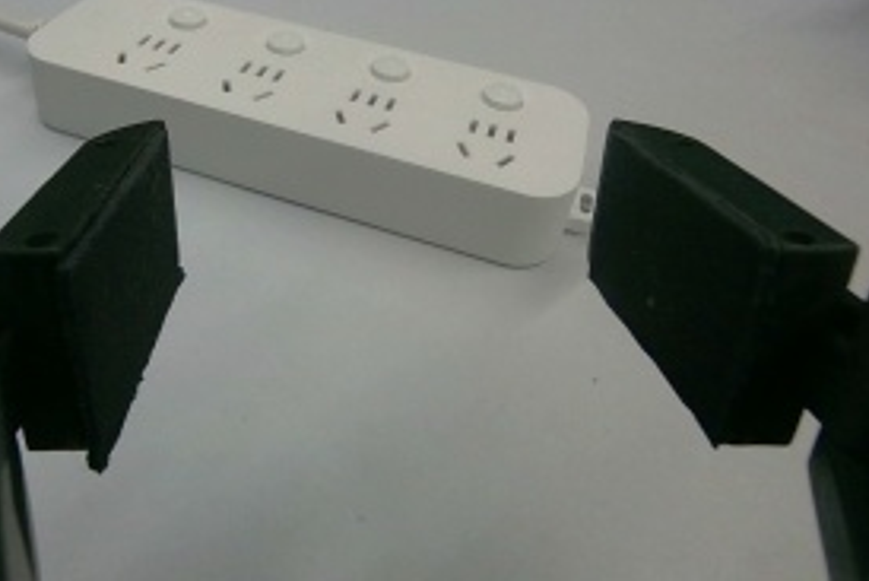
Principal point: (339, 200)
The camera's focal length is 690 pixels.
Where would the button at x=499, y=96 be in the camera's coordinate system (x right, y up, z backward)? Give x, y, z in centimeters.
(5.7, 3.7, -24.6)
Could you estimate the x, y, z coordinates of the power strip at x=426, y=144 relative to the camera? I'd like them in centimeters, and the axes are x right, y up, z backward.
(2.8, 1.8, -22.5)
